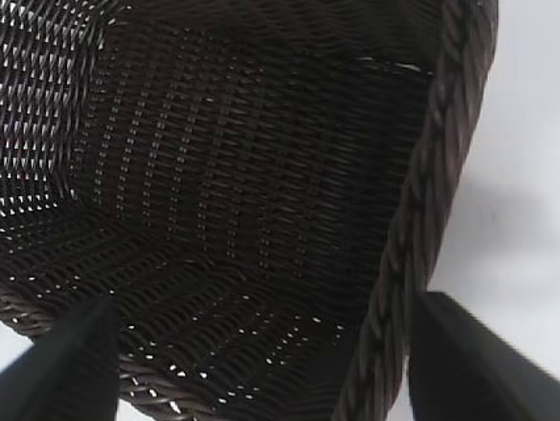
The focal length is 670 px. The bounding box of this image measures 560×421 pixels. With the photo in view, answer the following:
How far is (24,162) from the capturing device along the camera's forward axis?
40.5 centimetres

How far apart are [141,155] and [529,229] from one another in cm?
21.5

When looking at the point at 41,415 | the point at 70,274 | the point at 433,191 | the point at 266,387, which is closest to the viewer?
the point at 41,415

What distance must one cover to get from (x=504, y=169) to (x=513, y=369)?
228mm

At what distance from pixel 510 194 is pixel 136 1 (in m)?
0.23

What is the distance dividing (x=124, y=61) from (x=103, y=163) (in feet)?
0.21

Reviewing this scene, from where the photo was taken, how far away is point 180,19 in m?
0.38

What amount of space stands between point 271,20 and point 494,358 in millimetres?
261

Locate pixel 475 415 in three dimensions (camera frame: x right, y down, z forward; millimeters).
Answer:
(26, 27, 95)

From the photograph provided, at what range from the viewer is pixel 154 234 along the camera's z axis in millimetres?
385

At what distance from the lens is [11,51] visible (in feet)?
1.25

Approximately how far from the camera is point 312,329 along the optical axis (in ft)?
1.07

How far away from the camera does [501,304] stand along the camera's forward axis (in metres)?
0.30

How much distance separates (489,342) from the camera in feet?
0.33

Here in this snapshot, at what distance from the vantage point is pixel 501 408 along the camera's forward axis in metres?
0.09

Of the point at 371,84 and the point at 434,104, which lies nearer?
the point at 434,104

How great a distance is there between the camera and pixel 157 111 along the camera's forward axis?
1.288 feet

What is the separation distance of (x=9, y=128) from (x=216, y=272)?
155 millimetres

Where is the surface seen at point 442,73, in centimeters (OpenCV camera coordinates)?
(4.9, -4.1, 20.4)

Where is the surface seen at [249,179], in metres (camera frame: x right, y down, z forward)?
(-0.017, -0.017, 0.360)

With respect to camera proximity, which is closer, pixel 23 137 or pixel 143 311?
pixel 143 311

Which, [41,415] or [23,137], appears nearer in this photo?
[41,415]

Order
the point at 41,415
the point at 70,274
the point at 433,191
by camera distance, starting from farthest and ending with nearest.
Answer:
the point at 70,274 > the point at 433,191 > the point at 41,415
